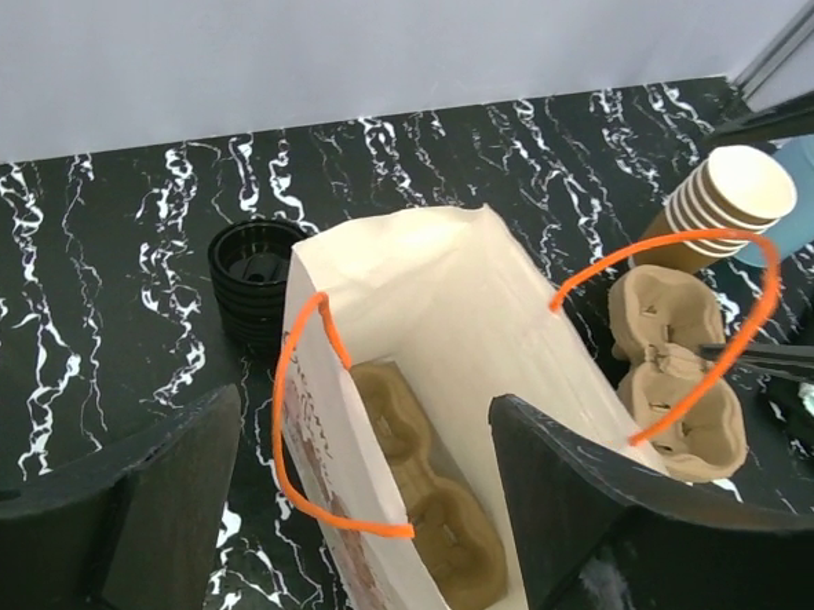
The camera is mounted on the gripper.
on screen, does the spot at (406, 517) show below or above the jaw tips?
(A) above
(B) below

B

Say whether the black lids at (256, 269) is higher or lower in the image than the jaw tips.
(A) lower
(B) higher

B

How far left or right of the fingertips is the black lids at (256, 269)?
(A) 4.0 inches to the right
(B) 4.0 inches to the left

B

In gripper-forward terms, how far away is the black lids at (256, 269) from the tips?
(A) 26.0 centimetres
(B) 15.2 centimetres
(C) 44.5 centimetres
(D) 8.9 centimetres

A

